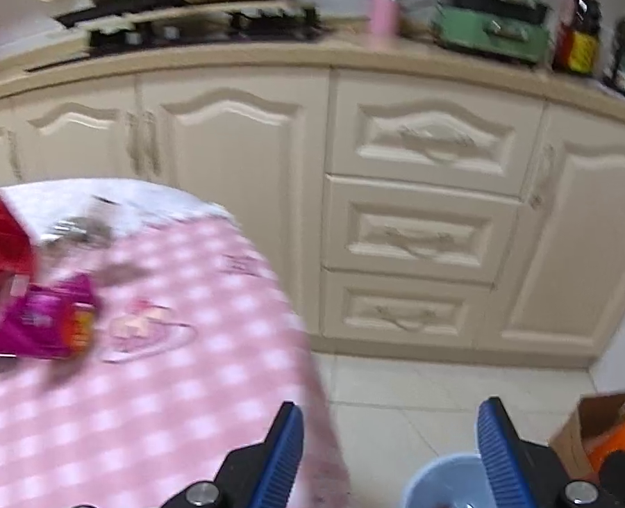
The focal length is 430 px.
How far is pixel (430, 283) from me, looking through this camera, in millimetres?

About 971 mm

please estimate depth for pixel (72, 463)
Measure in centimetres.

About 16.4 cm

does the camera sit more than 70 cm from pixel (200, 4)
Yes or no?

Yes

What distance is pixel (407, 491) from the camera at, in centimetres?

About 57.4 cm

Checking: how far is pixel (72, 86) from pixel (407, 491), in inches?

About 41.3 in

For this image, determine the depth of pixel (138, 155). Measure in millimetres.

About 886 mm

